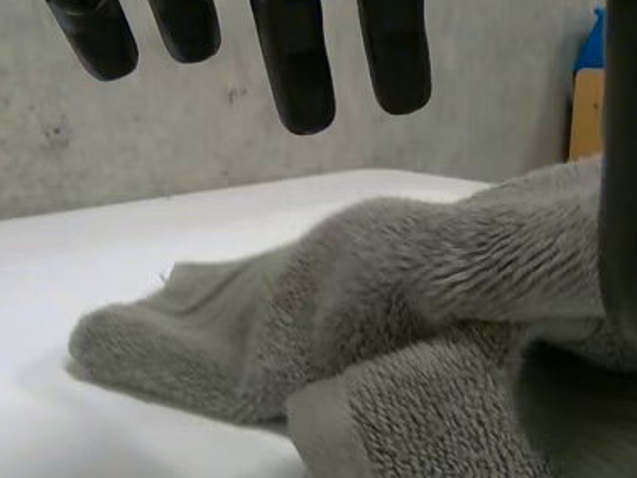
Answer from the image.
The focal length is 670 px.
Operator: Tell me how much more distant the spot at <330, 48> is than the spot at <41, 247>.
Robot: around 32.9 centimetres
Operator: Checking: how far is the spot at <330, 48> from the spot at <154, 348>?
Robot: around 66.6 centimetres
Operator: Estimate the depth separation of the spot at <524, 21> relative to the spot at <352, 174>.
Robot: around 26.8 centimetres
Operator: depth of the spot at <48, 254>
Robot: around 52.9 centimetres
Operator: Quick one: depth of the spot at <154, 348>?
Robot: around 28.5 centimetres
